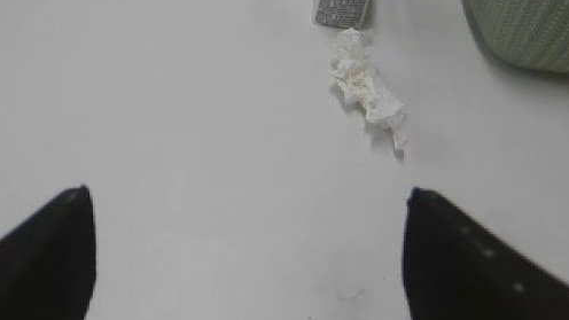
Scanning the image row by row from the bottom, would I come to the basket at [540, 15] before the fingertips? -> No
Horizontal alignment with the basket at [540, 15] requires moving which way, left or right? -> Right
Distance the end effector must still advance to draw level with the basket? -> 28.2 cm
